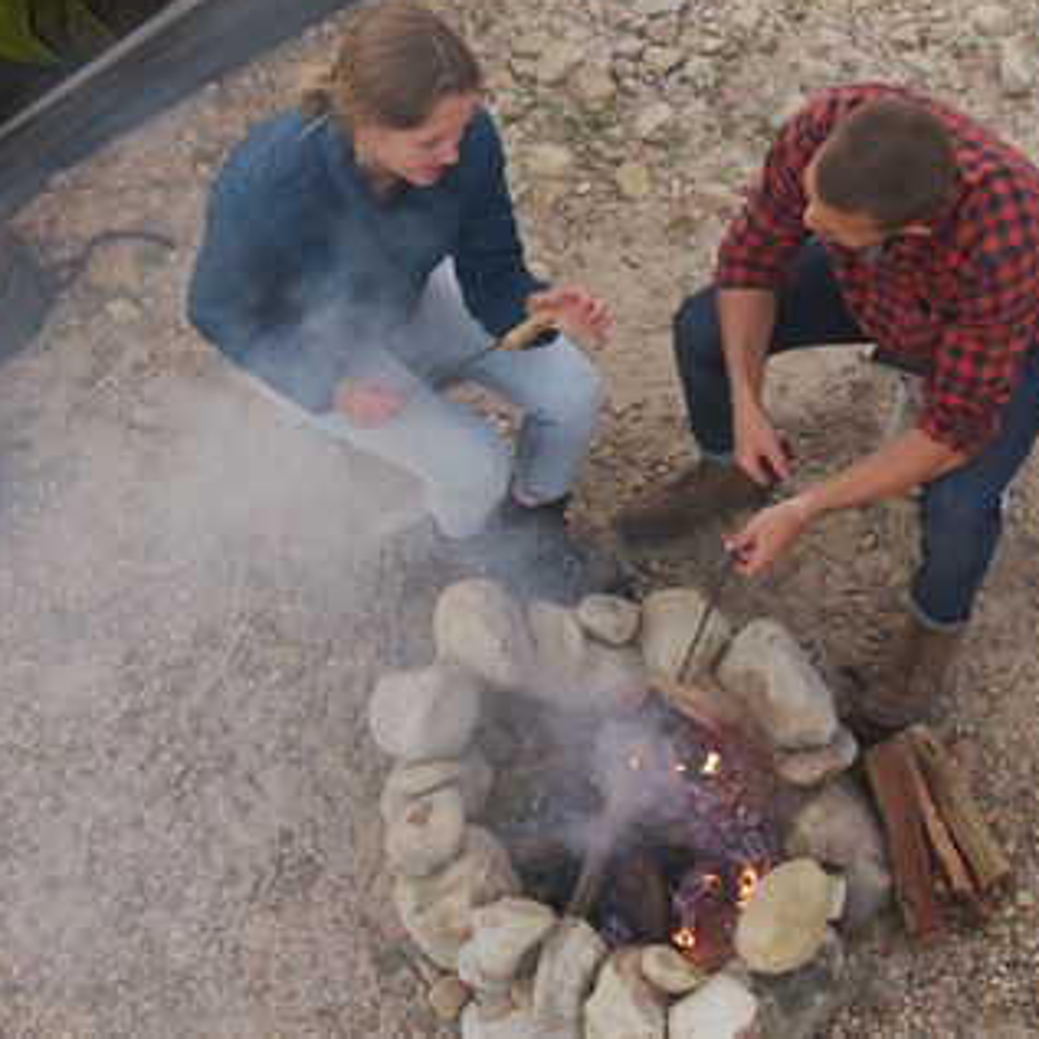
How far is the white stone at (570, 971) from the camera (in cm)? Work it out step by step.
Endpoints: (587, 920), (547, 1018)
True size: about 22.6 cm
Apparent size = sqrt((587 - 547)^2 + (1018 - 920)^2) = 106 px
Focal length: about 1390 px
Distance from the camera = focal length * true size / apparent size = 1390 * 22.6 / 106 = 296.4 cm
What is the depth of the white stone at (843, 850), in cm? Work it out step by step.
Endpoints: (800, 796), (886, 906)
True size: about 33.2 cm
Apparent size = sqrt((886 - 800)^2 + (906 - 796)^2) = 140 px
Distance from the camera = focal length * true size / apparent size = 1390 * 33.2 / 140 = 329.6 cm
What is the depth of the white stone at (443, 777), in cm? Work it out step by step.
Endpoints: (381, 789), (493, 782)
True size: about 27.0 cm
Apparent size = sqrt((493 - 381)^2 + (789 - 782)^2) = 112 px
Distance from the camera = focal length * true size / apparent size = 1390 * 27.0 / 112 = 335.1 cm
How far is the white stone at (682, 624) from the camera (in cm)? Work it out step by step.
Endpoints: (638, 635), (730, 635)
True size: about 23.1 cm
Apparent size = 730 - 638 = 92 px
Distance from the camera = focal length * true size / apparent size = 1390 * 23.1 / 92 = 349.0 cm
